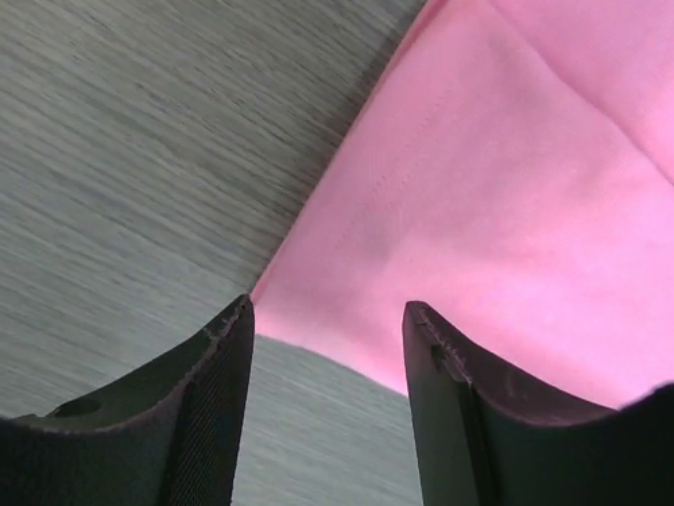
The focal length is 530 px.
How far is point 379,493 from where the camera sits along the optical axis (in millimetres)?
223

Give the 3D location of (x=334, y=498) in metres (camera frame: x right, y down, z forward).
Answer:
(-0.001, 0.104, 0.224)

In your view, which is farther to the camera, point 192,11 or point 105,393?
point 192,11

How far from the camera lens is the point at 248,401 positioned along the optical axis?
19.8 cm

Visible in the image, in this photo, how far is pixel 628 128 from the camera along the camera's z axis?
157 mm

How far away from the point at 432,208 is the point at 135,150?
9.0 centimetres

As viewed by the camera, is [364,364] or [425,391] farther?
[364,364]

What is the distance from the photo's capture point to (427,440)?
116 millimetres

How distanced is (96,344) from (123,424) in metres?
0.134

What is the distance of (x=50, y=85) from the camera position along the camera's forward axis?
145 mm

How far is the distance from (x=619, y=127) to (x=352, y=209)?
0.275 feet

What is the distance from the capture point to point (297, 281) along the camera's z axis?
17.4 cm

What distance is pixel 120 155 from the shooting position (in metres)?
0.154

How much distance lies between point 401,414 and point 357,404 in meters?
0.018

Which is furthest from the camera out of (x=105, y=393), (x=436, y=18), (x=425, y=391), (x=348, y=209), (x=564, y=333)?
(x=564, y=333)

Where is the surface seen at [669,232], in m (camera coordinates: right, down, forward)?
(0.110, -0.007, 0.173)

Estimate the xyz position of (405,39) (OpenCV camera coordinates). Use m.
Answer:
(0.019, -0.058, 0.143)

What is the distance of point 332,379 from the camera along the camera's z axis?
19.5cm

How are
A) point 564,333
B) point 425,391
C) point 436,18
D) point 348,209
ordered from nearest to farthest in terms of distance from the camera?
point 425,391, point 436,18, point 348,209, point 564,333

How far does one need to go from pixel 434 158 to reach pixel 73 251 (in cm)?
11.6

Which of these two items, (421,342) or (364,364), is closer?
(421,342)

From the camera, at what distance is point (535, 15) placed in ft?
0.464

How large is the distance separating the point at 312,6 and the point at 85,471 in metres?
0.124
